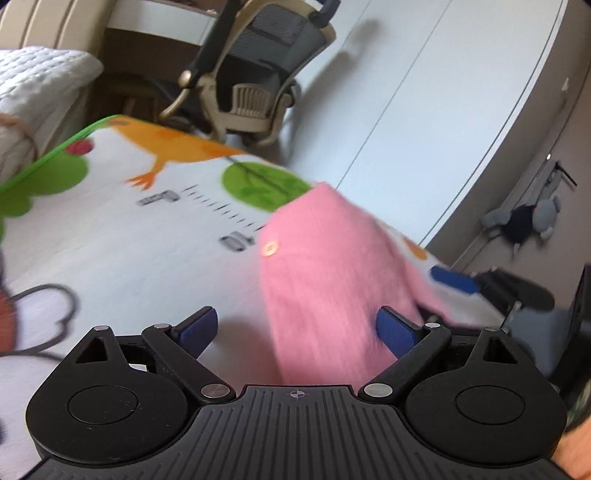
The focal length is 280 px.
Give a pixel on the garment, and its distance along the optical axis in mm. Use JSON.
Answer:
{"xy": [332, 266], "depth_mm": 167}

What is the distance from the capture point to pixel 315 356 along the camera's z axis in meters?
0.133

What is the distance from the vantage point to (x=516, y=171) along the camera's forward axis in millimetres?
794

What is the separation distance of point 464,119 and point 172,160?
2.414 feet

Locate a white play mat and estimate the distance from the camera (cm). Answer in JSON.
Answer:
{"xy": [122, 236], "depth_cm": 18.9}

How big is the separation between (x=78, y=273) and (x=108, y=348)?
11.4cm

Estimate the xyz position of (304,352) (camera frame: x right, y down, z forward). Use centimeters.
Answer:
(0.4, 5.6, 13.5)

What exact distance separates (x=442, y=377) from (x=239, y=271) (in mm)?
166

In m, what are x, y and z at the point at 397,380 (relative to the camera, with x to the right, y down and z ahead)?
(0.027, 0.037, 0.064)

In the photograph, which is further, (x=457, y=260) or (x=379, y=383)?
(x=457, y=260)

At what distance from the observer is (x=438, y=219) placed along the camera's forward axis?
70.3cm

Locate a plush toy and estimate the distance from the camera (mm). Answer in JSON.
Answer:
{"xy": [525, 221], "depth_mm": 784}

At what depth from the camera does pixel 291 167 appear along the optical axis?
1186 mm

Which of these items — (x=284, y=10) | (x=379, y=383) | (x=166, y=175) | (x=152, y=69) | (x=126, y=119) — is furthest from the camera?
(x=152, y=69)

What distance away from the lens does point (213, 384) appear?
0.064 m

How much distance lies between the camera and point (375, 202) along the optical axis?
2.858 feet

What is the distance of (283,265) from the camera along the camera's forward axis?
0.170m

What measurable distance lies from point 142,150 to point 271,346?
0.290m

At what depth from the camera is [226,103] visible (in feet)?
2.640

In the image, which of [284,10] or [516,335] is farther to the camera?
[284,10]
